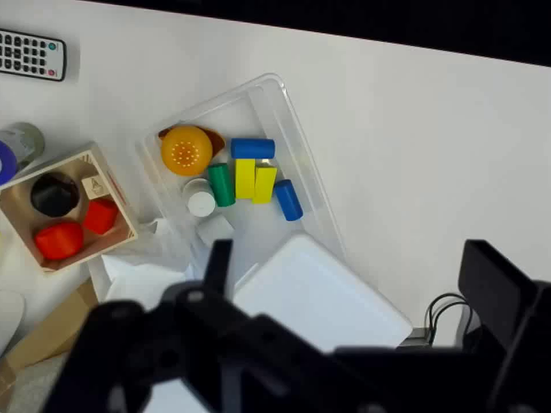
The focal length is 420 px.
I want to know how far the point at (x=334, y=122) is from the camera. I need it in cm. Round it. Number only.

63

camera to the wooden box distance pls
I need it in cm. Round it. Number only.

55

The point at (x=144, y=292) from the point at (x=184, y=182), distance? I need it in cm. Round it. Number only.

16

